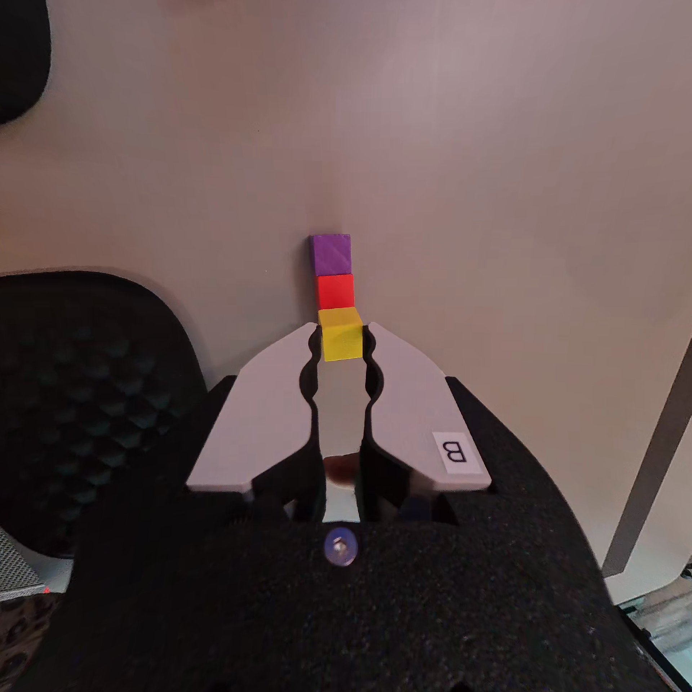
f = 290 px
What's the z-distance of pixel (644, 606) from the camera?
232.8 centimeters
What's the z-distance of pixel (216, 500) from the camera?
6.0 centimeters
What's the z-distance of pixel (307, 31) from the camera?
13.3 centimeters
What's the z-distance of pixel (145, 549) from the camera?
5.2 centimeters
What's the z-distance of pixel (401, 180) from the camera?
16.5 centimeters
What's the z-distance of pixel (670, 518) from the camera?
39.1 centimeters
